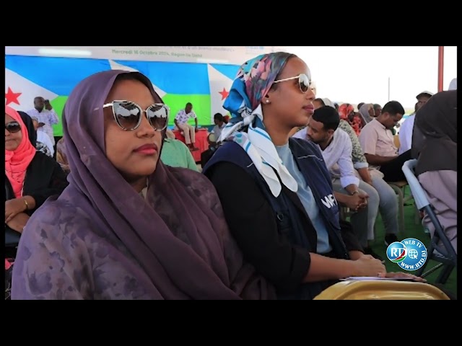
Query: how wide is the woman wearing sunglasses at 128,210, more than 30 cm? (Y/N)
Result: Y.
